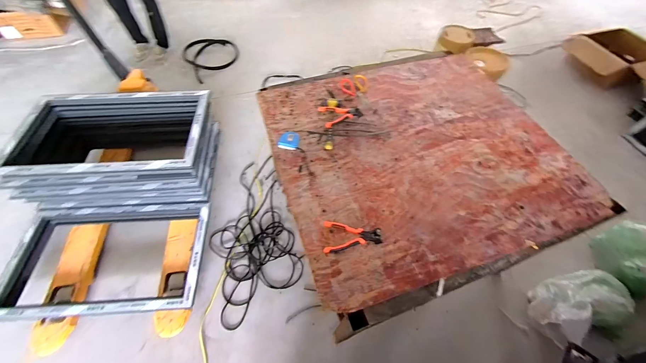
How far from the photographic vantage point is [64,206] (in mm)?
1402

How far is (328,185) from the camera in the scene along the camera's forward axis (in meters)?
0.919

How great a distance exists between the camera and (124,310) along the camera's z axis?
121.5cm

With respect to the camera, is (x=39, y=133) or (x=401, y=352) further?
(x=39, y=133)

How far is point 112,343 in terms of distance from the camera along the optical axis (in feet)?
3.922

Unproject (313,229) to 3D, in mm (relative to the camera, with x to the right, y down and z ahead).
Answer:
(-27, 146, 820)

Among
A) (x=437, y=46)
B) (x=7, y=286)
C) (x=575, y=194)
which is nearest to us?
(x=575, y=194)

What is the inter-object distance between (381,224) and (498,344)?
1168 mm

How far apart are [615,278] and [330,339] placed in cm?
142.6

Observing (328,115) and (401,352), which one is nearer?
(328,115)

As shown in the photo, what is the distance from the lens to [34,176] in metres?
1.242

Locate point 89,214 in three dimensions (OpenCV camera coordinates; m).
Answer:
(-1.274, 0.182, 1.483)

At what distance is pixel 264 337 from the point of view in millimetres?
1290

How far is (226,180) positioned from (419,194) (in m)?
1.261

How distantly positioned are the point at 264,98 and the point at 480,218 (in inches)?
35.91

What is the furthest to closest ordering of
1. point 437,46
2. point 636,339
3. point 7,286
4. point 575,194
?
1. point 437,46
2. point 636,339
3. point 7,286
4. point 575,194

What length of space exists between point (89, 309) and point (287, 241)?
909mm

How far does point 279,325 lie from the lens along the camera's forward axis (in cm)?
132.0

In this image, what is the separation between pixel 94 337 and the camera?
1183 millimetres

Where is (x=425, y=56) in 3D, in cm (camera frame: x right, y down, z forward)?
(50.3, -61.4, 133.6)

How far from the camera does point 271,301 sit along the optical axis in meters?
1.374

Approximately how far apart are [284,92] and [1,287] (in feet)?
4.968
